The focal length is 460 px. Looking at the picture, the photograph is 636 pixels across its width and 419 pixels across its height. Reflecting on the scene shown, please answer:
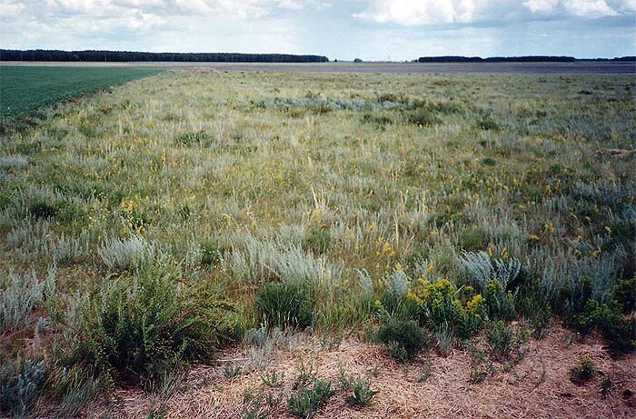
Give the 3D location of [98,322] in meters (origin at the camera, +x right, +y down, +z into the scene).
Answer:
(-1.47, 0.76, 3.09)

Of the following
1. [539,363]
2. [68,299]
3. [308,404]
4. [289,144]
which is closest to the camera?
[308,404]

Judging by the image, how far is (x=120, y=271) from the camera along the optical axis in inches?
178

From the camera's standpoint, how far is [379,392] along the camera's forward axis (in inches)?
114

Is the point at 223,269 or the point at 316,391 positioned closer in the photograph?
the point at 316,391

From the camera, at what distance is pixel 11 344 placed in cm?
323

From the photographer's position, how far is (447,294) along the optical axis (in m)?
3.81

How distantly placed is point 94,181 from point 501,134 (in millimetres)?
10600

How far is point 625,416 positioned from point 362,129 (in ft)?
39.2

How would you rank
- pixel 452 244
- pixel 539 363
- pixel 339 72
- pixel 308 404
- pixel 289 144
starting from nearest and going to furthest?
pixel 308 404
pixel 539 363
pixel 452 244
pixel 289 144
pixel 339 72

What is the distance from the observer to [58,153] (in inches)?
388

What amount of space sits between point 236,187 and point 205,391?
16.4 feet

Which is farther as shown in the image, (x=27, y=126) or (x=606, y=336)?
(x=27, y=126)

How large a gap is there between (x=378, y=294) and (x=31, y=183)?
6319mm

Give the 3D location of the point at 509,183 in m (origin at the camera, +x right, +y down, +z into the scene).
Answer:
(3.43, -0.47, 8.26)

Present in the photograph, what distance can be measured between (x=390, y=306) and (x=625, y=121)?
15456 millimetres

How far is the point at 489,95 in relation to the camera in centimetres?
2722

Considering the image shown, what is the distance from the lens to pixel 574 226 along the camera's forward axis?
6004 mm

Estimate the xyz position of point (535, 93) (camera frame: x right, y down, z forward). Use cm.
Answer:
(1392, -744, 2950)

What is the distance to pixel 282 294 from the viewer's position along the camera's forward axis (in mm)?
3855

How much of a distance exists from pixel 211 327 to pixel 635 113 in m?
19.4

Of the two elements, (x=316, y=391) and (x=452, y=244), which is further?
(x=452, y=244)

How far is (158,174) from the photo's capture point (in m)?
8.41
